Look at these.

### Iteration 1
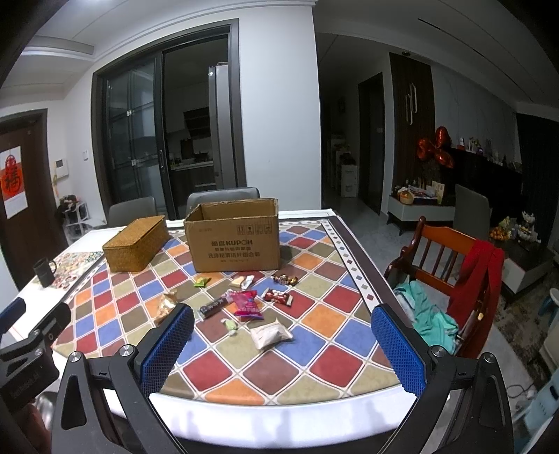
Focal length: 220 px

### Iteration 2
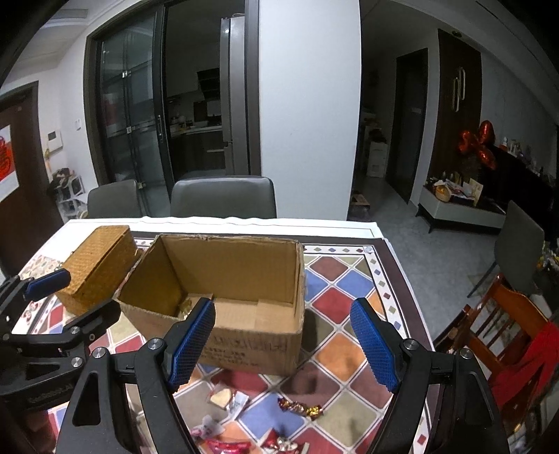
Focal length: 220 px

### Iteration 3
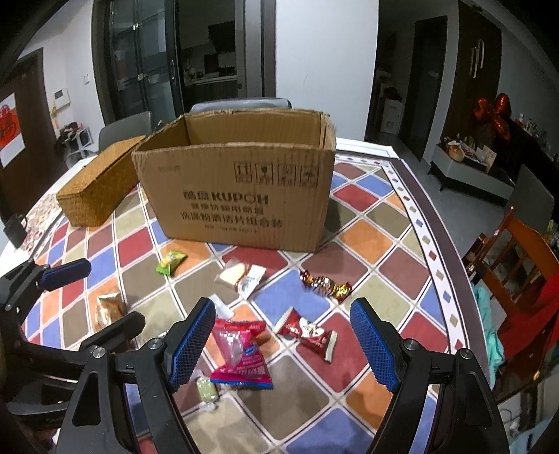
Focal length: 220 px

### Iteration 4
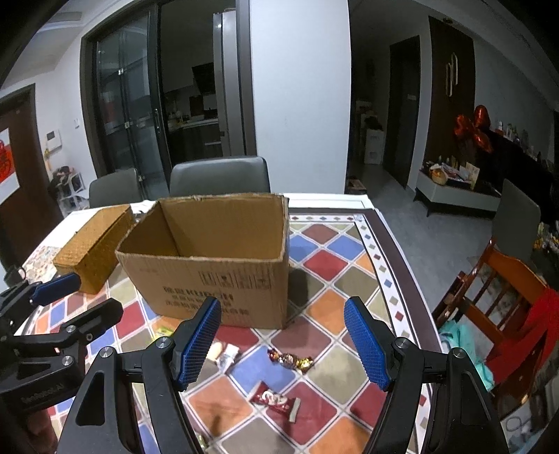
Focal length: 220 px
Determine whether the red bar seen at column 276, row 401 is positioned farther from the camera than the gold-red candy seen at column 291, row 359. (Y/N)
N
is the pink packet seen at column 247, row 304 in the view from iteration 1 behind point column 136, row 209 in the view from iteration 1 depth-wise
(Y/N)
N
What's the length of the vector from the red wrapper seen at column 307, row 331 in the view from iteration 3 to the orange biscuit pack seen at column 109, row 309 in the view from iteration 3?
approximately 0.23 m
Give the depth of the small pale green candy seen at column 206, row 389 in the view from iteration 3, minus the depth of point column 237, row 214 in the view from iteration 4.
-0.19 m
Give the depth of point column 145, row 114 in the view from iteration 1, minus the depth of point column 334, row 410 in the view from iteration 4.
1.19 m
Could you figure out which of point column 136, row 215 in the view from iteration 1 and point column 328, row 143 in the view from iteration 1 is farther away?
point column 328, row 143 in the view from iteration 1
